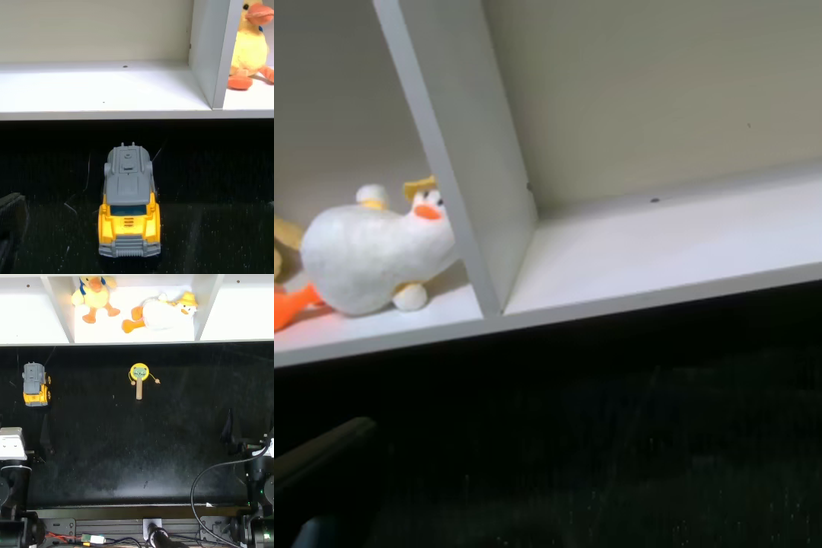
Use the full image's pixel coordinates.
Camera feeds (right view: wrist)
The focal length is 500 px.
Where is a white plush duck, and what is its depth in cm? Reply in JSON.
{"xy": [365, 261], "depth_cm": 31.9}
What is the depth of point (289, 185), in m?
0.434
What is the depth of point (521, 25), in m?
0.400
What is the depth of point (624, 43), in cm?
40.9
